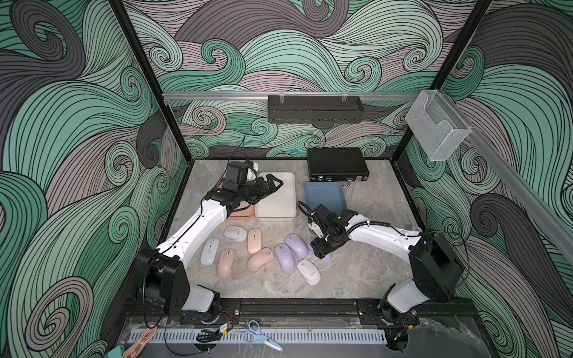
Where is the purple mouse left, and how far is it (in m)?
(287, 262), 0.845 m
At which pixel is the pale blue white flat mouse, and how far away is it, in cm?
(207, 256), 86.9 cm
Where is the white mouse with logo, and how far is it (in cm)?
(307, 270), 82.1 cm
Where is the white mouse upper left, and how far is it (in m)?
(238, 233), 0.911 m
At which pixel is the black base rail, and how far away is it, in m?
(295, 311), 0.764 m
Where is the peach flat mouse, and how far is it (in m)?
(254, 234), 0.918 m
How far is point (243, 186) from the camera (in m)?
0.689
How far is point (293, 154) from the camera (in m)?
1.281
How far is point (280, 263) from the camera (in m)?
0.842
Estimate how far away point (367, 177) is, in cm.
110.0
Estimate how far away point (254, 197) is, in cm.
71.9
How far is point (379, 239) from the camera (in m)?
0.529
